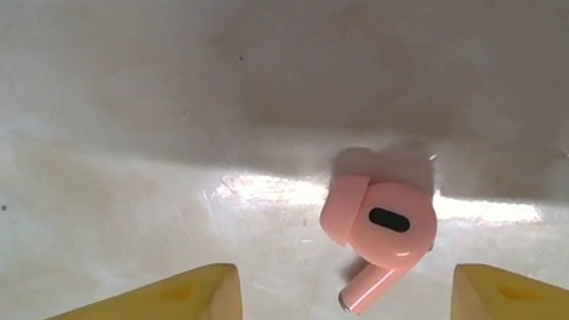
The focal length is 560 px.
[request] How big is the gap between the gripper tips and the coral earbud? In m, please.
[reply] About 0.016 m
